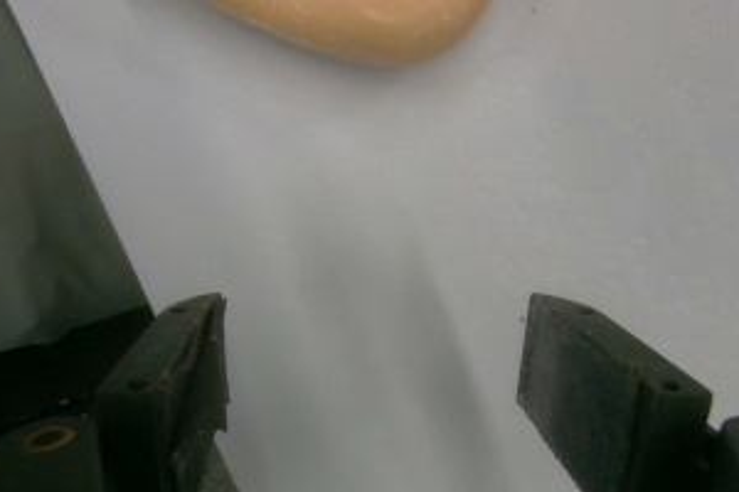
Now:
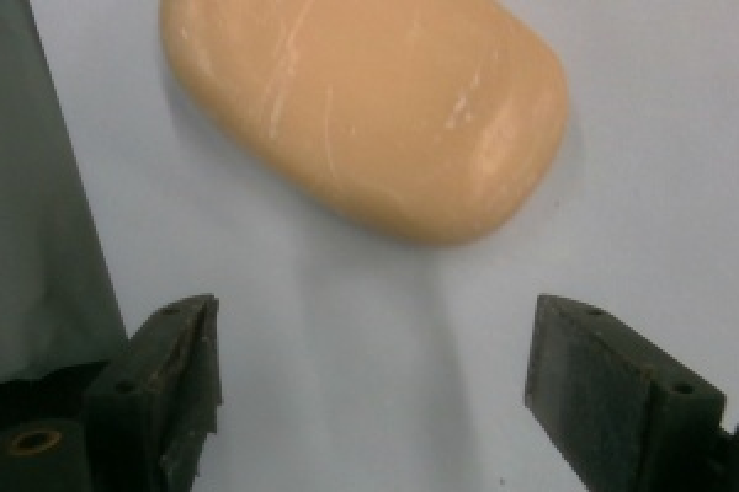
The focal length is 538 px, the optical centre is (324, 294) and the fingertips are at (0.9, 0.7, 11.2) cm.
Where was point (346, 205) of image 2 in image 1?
[307, 30]
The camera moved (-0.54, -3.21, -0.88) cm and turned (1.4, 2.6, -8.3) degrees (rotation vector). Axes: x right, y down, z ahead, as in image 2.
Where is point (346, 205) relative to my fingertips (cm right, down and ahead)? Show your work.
Match in image 1: (307, 30)
Lens distortion: small
Without the rotation = (307, 30) rotated by (-1.4, -2.6, 8.3) degrees = (320, 44)
Shift in y = 44 - 205 = -161 px
Pixels from centre = 44 - 294 = -250 px
Depth = (focal length · move down - pixels from centre · move ahead) / shift = (538 · (-3.21) - (-250) · (-0.88)) / (-161) = (-1726.98 - 220) / (-161) = -1946.98 / (-161) = 12.1 cm
Right of the camera = (x - centre x) · depth / focal length = (346 - 324) · 12.1 / 538 = 0.5 cm
Down from the camera = (y - centre y) · depth / focal length = (205 - 294) · 12.1 / 538 = -2.0 cm
From the fingertips = (right, down, depth) - fingertips = (0.5, -2.0, 12.1) - (0.9, 0.7, 11.2) = (-0.4, -2.7, 0.9) cm
Is that point where the fingertips would close? no
